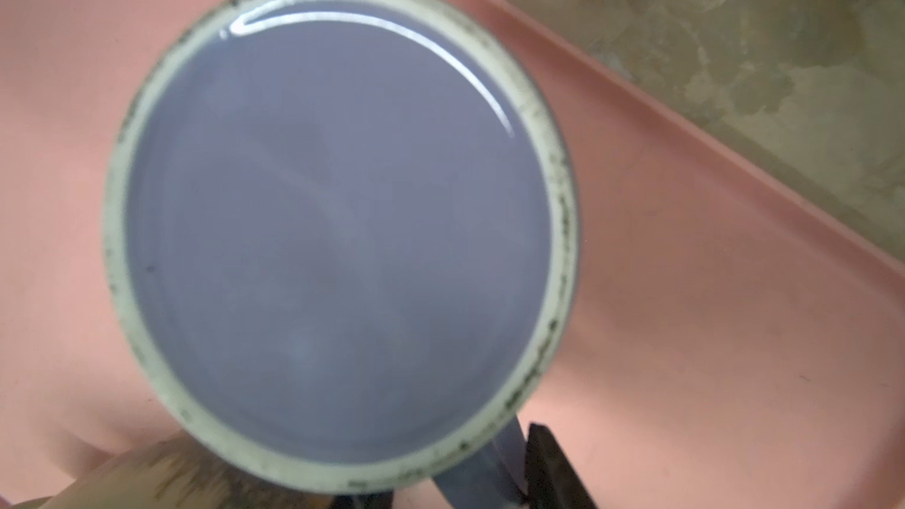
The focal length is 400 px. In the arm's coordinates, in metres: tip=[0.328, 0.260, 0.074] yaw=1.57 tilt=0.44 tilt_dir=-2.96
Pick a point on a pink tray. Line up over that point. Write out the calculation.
Pink tray: at (753, 399)
Where the gripper would land: (469, 368)
Gap right in the image ≈ 0.100 m
Gap up in the image ≈ -0.009 m
Image right, in the arm's axes = (cos(yaw), sin(yaw)) = (cos(1.57), sin(1.57)) = (0.001, 1.000)
Image up, in the arm's axes = (-sin(yaw), cos(yaw)) = (-1.000, 0.001)
Move = gap right × image right + gap up × image up = 0.100 × (0.001, 1.000) + (-0.009) × (-1.000, 0.001) = (0.009, 0.100) m
Goal = tip + move = (0.328, 0.260) + (0.009, 0.100) = (0.337, 0.360) m
Distance to move = √(0.009² + 0.100²) = 0.100 m
Lined up to begin with (within 0.02 m)? 0.100 ≥ 0.02, so no
